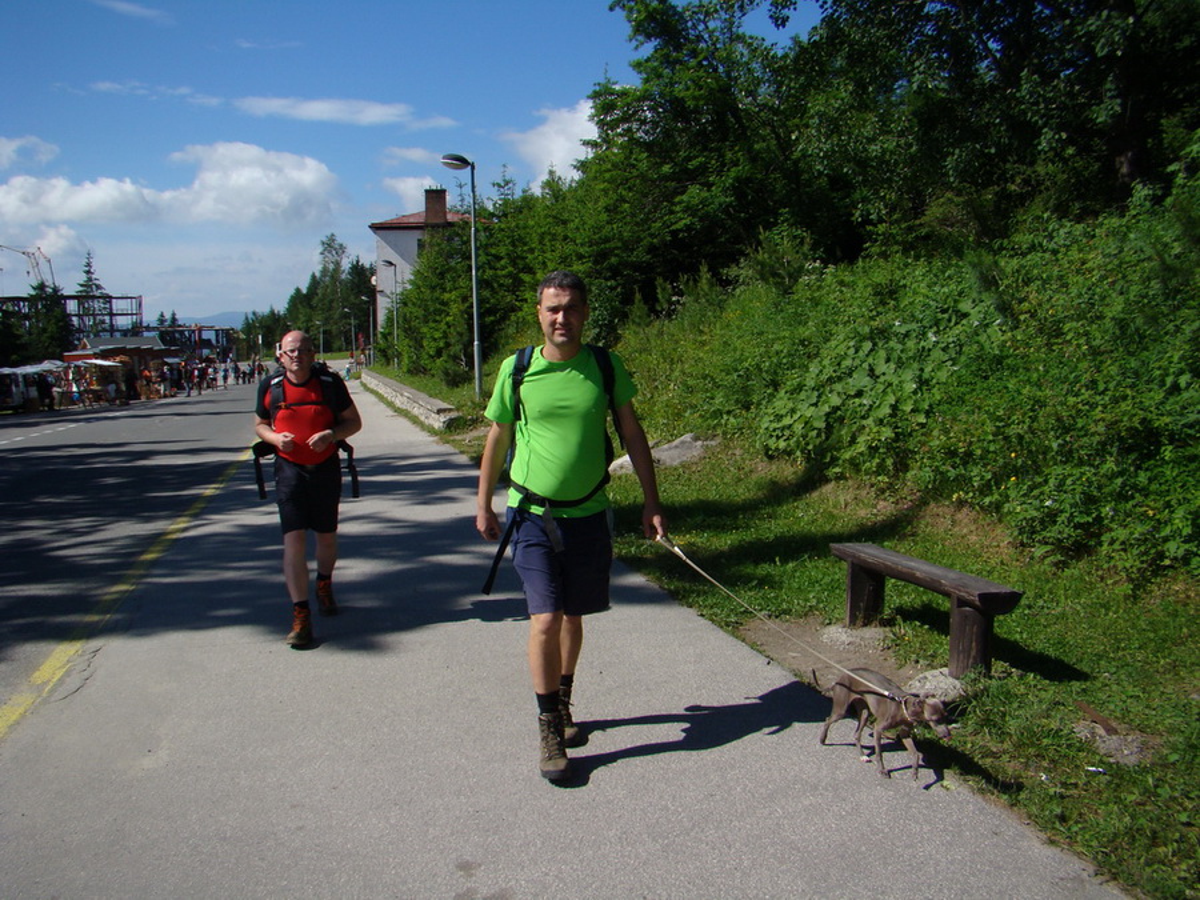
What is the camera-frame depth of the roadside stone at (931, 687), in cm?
422.7
